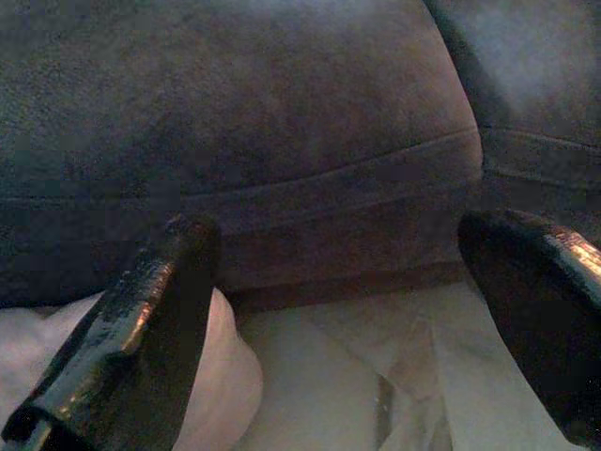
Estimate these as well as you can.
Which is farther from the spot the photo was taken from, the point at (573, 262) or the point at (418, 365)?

The point at (418, 365) is the farther one.

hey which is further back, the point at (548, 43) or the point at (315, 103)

The point at (548, 43) is the more distant one.

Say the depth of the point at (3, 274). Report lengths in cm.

About 25.5 centimetres from the camera.

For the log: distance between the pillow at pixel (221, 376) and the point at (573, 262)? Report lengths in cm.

I get 25.9 centimetres.

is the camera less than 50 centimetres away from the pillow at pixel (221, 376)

yep

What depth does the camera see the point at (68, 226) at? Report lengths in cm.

Its depth is about 24.0 centimetres.

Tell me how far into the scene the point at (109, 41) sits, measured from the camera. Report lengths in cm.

25.2 centimetres, roughly.

